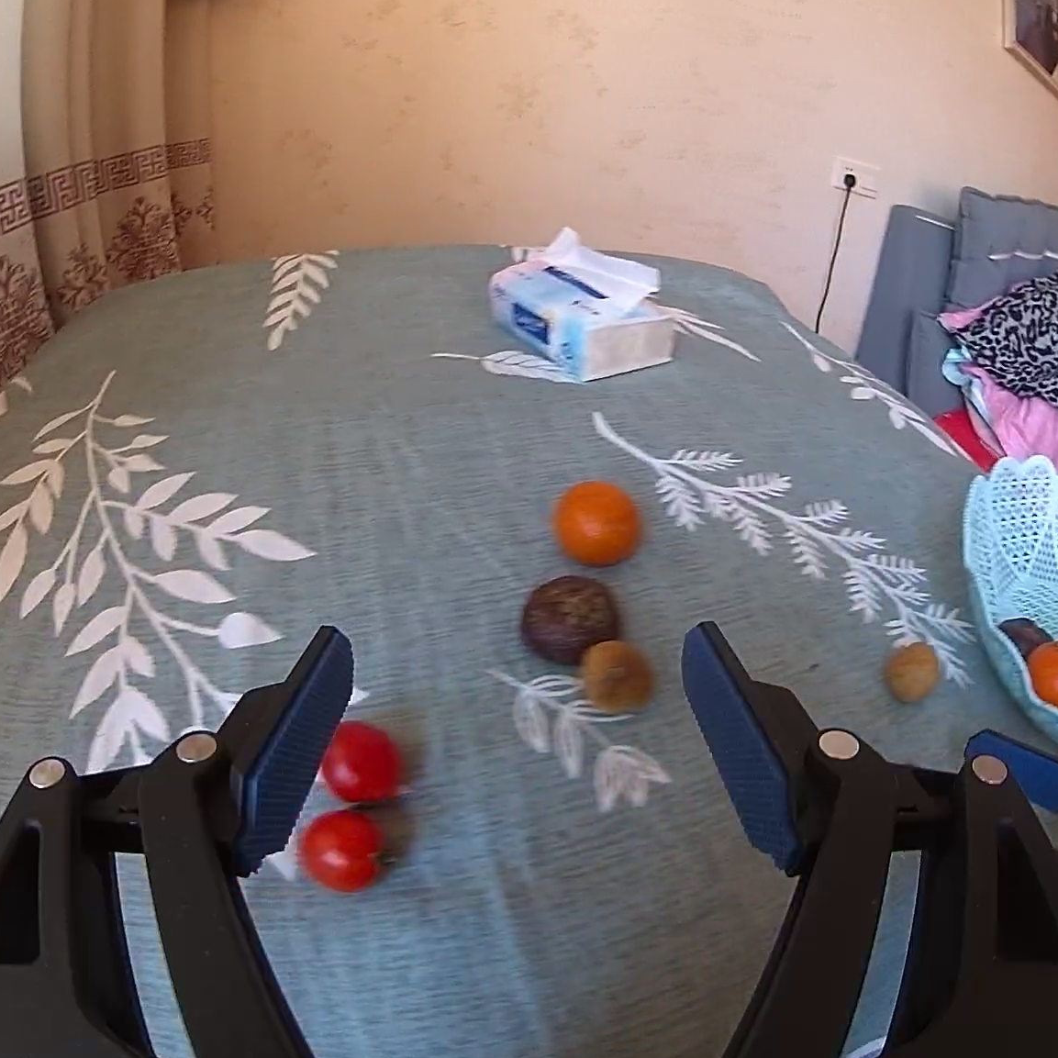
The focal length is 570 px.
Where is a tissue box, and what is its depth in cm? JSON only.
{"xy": [551, 307], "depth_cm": 39.4}
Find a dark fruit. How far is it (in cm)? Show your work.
Position in the image: (571, 614)
Endpoints: (527, 645), (608, 592)
Apparent span = sqrt((608 - 527)^2 + (645 - 592)^2) = 97 px
Actual span ≈ 3.8 cm
Depth = focal length * actual span / apparent span = 570 * 3.8 / 97 = 22.3 cm
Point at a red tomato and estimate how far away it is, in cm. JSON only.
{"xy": [341, 845], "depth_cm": 13.3}
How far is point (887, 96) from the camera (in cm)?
102.1
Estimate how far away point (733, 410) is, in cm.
38.2
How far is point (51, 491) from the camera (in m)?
0.251
